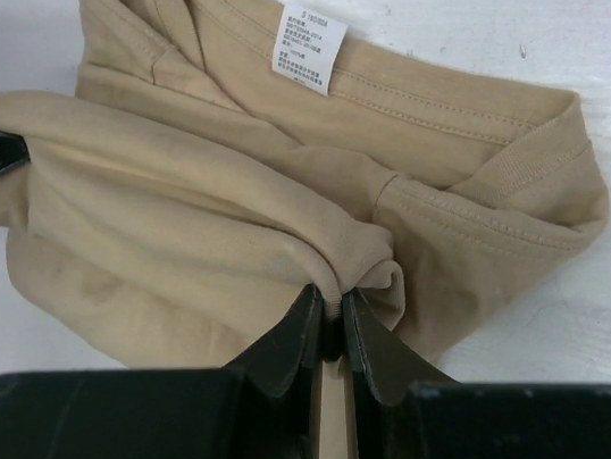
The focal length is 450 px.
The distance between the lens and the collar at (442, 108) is 0.175 m.
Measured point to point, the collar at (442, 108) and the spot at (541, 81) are 0.038 m apart.
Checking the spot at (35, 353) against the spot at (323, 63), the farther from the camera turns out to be the spot at (35, 353).
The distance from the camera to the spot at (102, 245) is 0.203 m.
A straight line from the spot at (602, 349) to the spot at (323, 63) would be 0.164 m long.
